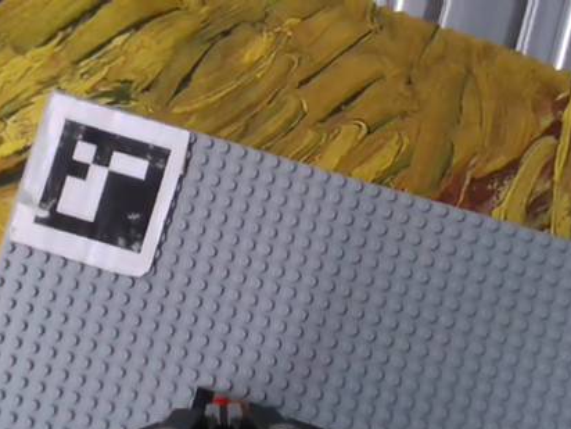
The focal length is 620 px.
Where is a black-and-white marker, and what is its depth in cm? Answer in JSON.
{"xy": [107, 158], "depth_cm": 28.5}
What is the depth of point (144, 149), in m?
0.285
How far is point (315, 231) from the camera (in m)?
0.285
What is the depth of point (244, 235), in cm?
28.4
